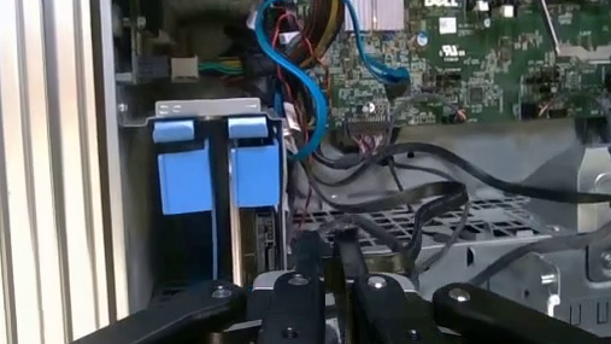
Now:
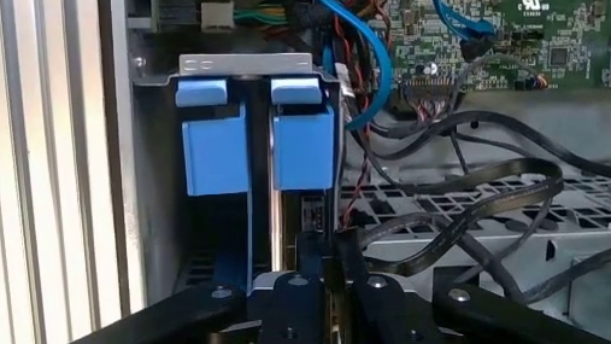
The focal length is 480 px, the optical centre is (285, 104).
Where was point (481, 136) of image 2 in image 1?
[415, 165]
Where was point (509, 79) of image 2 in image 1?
[436, 114]
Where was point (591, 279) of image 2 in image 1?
[501, 277]
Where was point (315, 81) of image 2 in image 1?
[262, 119]
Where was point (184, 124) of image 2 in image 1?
[160, 157]
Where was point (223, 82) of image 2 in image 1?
[190, 122]
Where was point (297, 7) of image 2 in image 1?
[251, 59]
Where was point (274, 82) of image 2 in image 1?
[230, 121]
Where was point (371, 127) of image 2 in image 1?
[318, 158]
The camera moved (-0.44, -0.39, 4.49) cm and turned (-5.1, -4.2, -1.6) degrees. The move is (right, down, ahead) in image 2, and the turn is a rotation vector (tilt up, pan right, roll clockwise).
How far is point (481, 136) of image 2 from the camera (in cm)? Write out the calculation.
Same point in image 1: (415, 165)
Lens distortion: small
With the camera's turn undone = (415, 165) rotated by (5.1, 4.2, 1.6) degrees = (451, 127)
Disparity in x = 451 - 481 = -30 px
Pixels from centre = 451 - 285 = 166 px
Depth = (focal length · move right - pixels from centre · move ahead) / disparity = (480 · (-0.44) - 166 · 4.49) / (-30) = (-211.2 - 745.34) / (-30) = -956.54 / (-30) = 31.9 cm
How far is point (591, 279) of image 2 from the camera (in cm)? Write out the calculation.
Same point in image 1: (501, 277)
Lens distortion: small
With the camera's turn undone = (501, 277) rotated by (5.1, 4.2, 1.6) degrees = (533, 242)
Disparity in x = 533 - 591 = -58 px
Pixels from centre = 533 - 285 = 248 px
Depth = (focal length · move right - pixels from centre · move ahead) / disparity = (480 · (-0.44) - 248 · 4.49) / (-58) = (-211.2 - 1113.52) / (-58) = -1324.72 / (-58) = 22.8 cm
